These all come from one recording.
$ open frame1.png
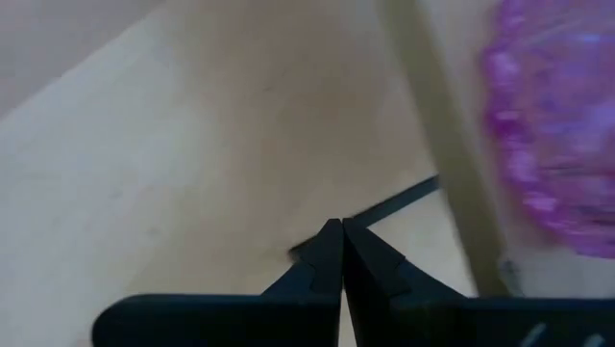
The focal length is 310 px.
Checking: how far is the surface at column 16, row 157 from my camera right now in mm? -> 145
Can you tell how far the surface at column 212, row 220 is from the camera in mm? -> 178
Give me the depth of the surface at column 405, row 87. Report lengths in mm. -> 244
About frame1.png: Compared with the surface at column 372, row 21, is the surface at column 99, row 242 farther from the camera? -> no
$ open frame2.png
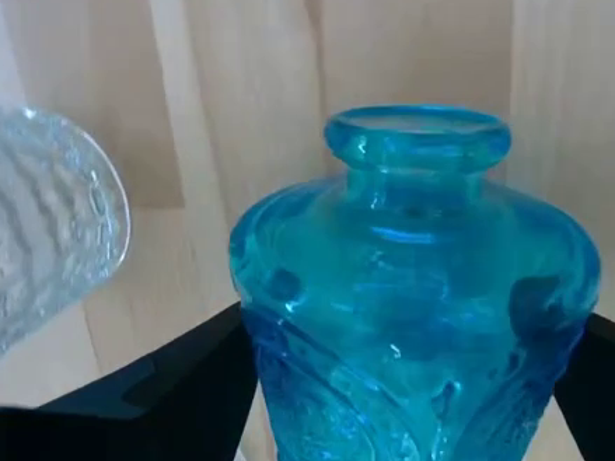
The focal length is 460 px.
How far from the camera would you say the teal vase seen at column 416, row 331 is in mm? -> 69
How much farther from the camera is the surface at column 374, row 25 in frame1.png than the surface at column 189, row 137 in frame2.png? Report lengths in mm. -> 100
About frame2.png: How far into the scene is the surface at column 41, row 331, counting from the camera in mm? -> 180
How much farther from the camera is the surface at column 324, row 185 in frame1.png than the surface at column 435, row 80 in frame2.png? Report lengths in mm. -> 99
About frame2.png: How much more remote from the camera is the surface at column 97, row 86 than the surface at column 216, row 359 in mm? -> 61
